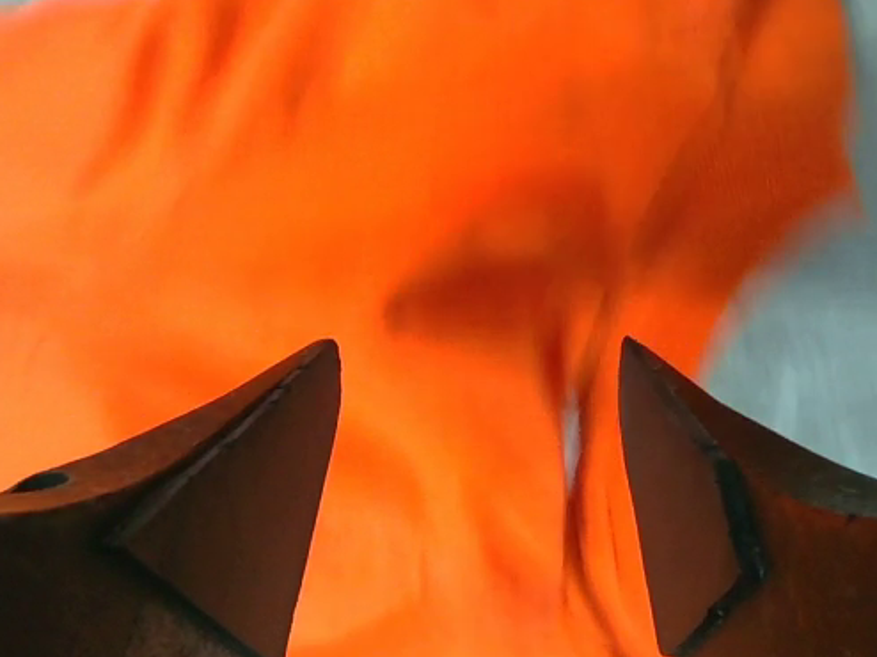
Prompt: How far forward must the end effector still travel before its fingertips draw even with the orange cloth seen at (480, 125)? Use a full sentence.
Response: Only counting the approach direction, the orange cloth seen at (480, 125) is forward of the fingertip plane by 5.4 cm.

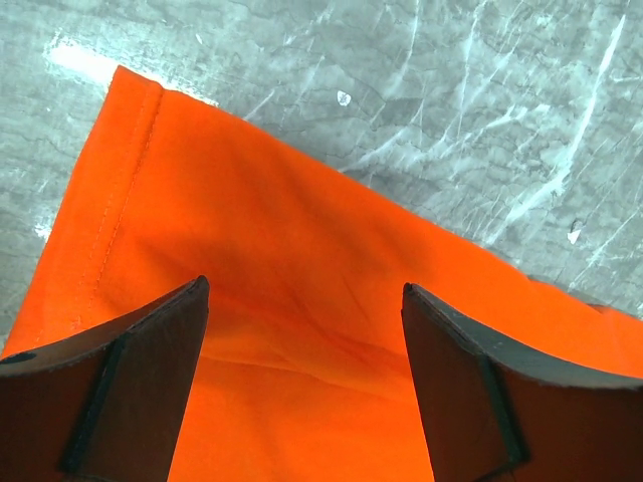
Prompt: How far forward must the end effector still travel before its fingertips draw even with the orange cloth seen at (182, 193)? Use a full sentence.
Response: Only counting the approach direction, the orange cloth seen at (182, 193) is forward of the fingertip plane by 4.3 cm.

